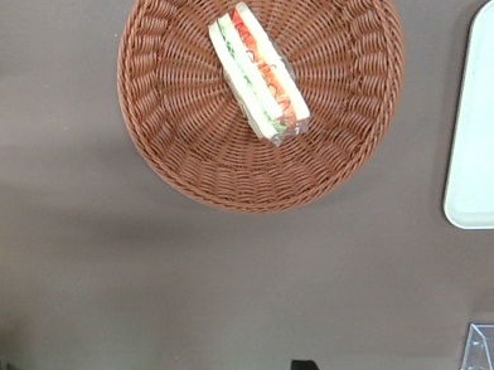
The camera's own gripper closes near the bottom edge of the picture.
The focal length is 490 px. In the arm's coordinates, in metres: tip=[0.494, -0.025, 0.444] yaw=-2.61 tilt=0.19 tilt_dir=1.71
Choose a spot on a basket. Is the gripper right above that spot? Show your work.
Basket: pixel (170, 115)
Spot straight below the gripper: (200, 130)
Gap right in the picture ≈ -0.035 m
Gap up in the picture ≈ 0.018 m
Picture right, in the arm's axes = (cos(yaw), sin(yaw)) = (cos(-2.61), sin(-2.61)) = (-0.862, -0.507)
Picture up, in the arm's axes = (-sin(yaw), cos(yaw)) = (0.507, -0.862)
Move = gap right · picture right + gap up · picture up = -0.035 · (-0.862, -0.507) + 0.018 · (0.507, -0.862) = (0.039, 0.002) m
Goal = tip + move = (0.494, -0.025) + (0.039, 0.002) = (0.533, -0.023) m
Length of the move = √(0.039² + 0.002²) = 0.039 m
Lined up (within 0.02 m)? 0.039 ≥ 0.02, so no
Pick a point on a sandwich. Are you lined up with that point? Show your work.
Sandwich: pixel (258, 73)
Spot straight below the gripper: (200, 130)
Gap right in the picture ≈ 0.059 m
Gap up in the picture ≈ 0.069 m
Picture right, in the arm's axes = (cos(yaw), sin(yaw)) = (cos(-2.61), sin(-2.61)) = (-0.862, -0.507)
Picture up, in the arm's axes = (-sin(yaw), cos(yaw)) = (0.507, -0.862)
Move = gap right · picture right + gap up · picture up = 0.059 · (-0.862, -0.507) + 0.069 · (0.507, -0.862) = (-0.016, -0.089) m
Goal = tip + move = (0.494, -0.025) + (-0.016, -0.089) = (0.478, -0.114) m
Length of the move = √((-0.016)² + (-0.089)²) = 0.090 m
Lined up (within 0.02 m)? 0.090 ≥ 0.02, so no
